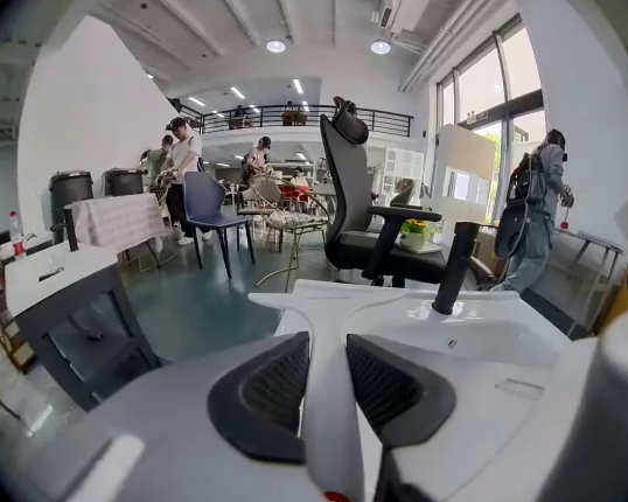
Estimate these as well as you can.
In the actual world, the spot at column 278, row 97 is how far from the spot at column 385, row 97? Round it. Answer: 389cm.
Of the spot at column 432, row 131 and the spot at column 385, row 97, which one is farther from the camera? Answer: The spot at column 385, row 97.
How far does the spot at column 231, row 243 lie from the point of view of this shot? Round it. Answer: 212cm.
What's farther from the viewpoint: the spot at column 278, row 97 or the spot at column 259, row 230? Answer: The spot at column 278, row 97.
depth of the spot at column 367, row 118
Round it. Answer: 477cm.
Can you tell how far the spot at column 175, row 256 is from the camera? Round it. Answer: 164cm.
distance from the spot at column 175, row 256 to the spot at column 231, row 243? Round it. Answer: 67cm.
How far does the spot at column 259, row 230 sit from the spot at column 432, row 131? Round it. Answer: 524cm.
